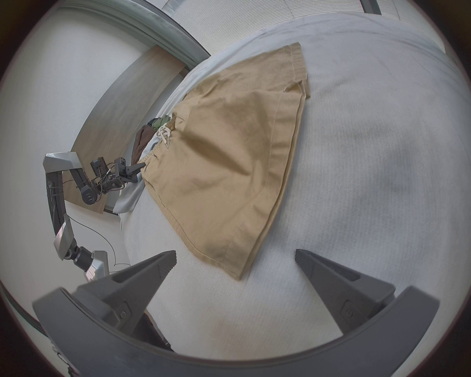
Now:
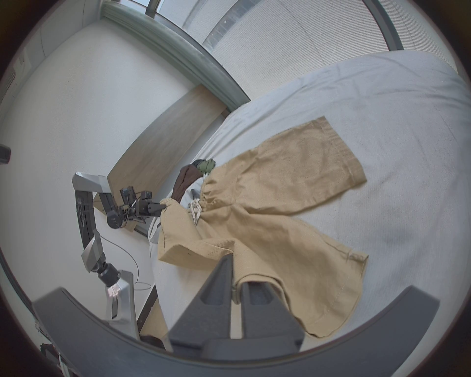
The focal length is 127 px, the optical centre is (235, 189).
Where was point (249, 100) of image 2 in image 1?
[209, 56]
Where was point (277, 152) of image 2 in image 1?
[226, 86]
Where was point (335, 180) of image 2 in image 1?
[280, 88]
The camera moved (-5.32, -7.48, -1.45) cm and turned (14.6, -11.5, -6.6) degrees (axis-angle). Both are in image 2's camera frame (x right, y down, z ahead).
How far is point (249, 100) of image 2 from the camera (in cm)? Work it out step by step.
In image 1: (209, 56)
Lens distortion: too large to triangulate
Depth by eye ≈ 110.4 cm
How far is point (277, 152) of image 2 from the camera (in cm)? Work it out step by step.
In image 1: (226, 86)
Lens distortion: too large to triangulate
Depth by eye ≈ 31.8 cm
